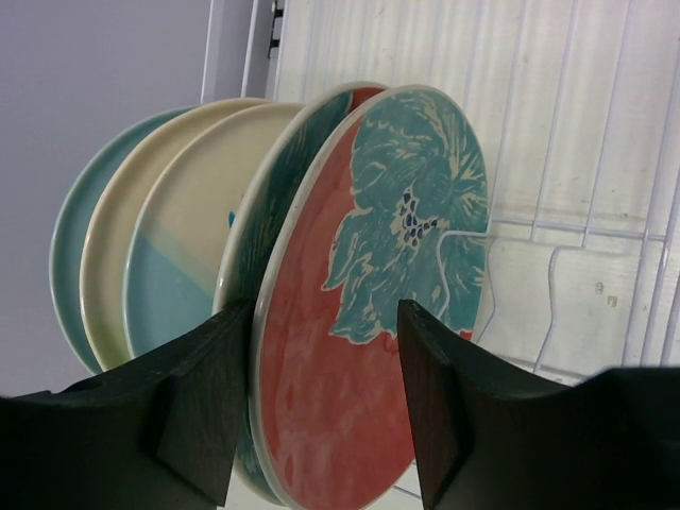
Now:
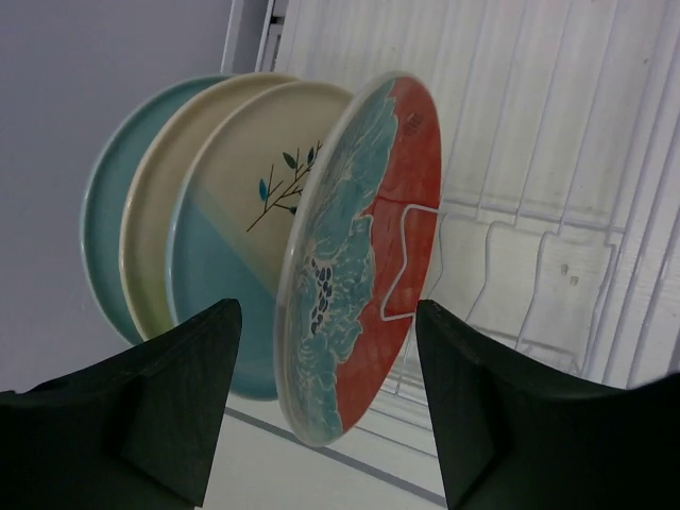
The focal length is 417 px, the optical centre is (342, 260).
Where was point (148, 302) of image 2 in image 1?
[115, 344]
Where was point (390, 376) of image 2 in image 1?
hidden
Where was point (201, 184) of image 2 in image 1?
[156, 220]
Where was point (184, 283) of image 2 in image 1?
[144, 324]
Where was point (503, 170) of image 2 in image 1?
[516, 178]
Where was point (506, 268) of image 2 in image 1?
[526, 287]
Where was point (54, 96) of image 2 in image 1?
[48, 141]
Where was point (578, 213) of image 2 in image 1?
[607, 220]
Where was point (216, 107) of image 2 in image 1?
[177, 139]
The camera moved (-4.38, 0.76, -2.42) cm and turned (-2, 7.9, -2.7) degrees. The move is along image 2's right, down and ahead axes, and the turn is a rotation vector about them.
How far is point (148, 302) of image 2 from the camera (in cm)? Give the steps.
In image 1: (115, 344)
Lens distortion: small
Without the rotation = (115, 344) rotated by (2, -7.9, 2.7) degrees = (32, 323)
Parallax in x = 32 - 148 = -116 px
Pixels from centre = 32 - 342 = -310 px
Depth = (focal length * move right - pixels from centre * move ahead) / parallax = (417 * (-4.38) - (-310) * (-2.42)) / (-116) = (-1826.46 - 750.2) / (-116) = -2576.66 / (-116) = 22.2 cm
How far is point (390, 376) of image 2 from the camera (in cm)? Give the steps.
In image 1: hidden, so can't triangulate
Depth by eye: about 37.3 cm
